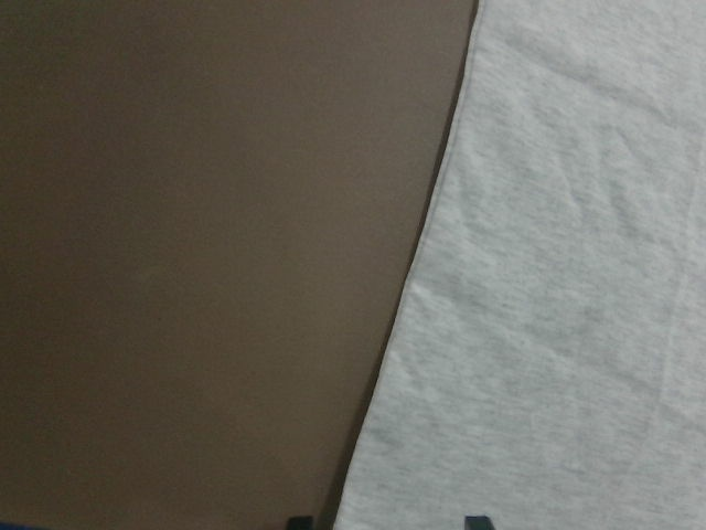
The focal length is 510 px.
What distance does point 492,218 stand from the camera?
185mm

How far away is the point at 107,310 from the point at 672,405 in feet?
0.68

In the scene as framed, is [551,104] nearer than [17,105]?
No

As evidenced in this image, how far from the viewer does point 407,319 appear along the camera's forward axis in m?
0.17

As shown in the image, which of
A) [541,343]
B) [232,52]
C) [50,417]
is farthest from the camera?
[541,343]

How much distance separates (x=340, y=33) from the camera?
0.17 m

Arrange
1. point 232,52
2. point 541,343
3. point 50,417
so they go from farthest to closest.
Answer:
point 541,343 → point 232,52 → point 50,417

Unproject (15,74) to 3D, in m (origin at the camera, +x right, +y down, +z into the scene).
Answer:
(-0.095, -0.055, 0.144)

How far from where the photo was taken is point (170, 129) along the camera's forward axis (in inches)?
6.11

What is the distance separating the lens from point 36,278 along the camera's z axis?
0.461 ft

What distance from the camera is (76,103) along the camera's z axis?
0.15 meters

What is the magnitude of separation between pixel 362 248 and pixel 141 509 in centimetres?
10.0

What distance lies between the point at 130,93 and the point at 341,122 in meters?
0.07

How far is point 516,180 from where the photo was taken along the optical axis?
0.623 ft

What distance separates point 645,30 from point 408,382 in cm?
18.1

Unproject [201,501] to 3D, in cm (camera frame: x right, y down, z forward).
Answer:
(-4.4, 6.7, 14.8)

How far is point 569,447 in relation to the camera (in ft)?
0.61

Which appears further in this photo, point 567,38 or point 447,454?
point 567,38

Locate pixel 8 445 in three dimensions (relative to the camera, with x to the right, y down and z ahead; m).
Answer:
(-0.091, 0.047, 0.135)

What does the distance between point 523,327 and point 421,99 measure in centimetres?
8.9

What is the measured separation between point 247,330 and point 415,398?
0.194ft

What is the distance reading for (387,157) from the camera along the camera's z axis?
0.18 metres
